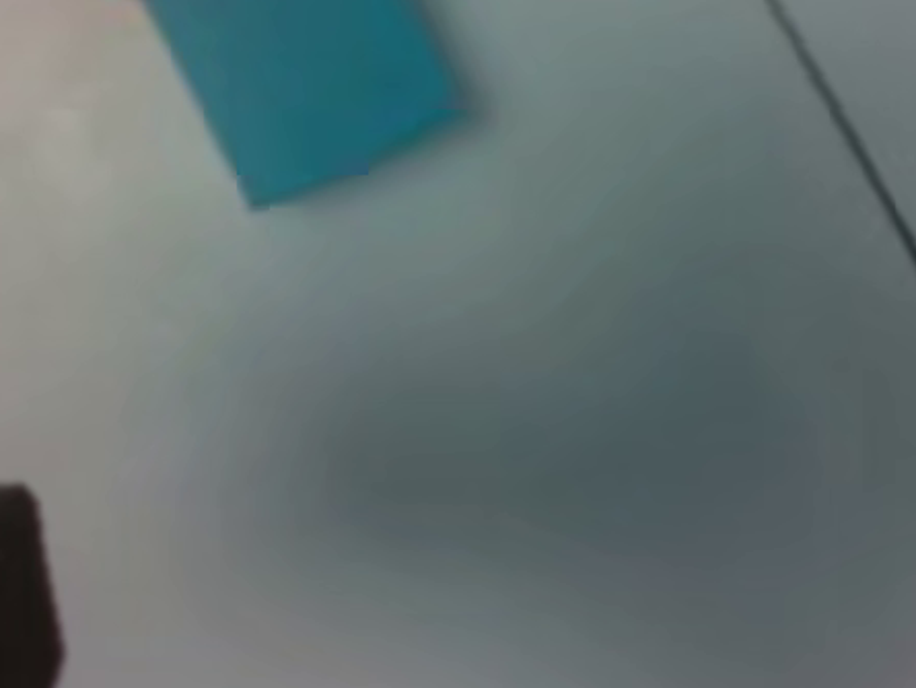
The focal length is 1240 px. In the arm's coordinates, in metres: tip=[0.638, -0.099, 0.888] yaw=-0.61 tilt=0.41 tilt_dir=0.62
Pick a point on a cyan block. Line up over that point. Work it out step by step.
Cyan block: at (297, 31)
Spot straight below the gripper: (437, 381)
Offset right in the image ≈ -0.024 m
Offset up in the image ≈ 0.062 m
Image right, in the arm's axes = (cos(yaw), sin(yaw)) = (cos(-0.61), sin(-0.61)) = (0.820, -0.573)
Image up, in the arm's axes = (-sin(yaw), cos(yaw)) = (0.573, 0.820)
Move = offset right × image right + offset up × image up = -0.024 × (0.820, -0.573) + 0.062 × (0.573, 0.820) = (0.016, 0.065) m
Target = tip + move = (0.638, -0.099) + (0.016, 0.065) = (0.654, -0.034) m
Distance to move = √(0.016² + 0.065²) = 0.067 m
Lined up before the move (within 0.02 m)? 0.067 ≥ 0.02, so no
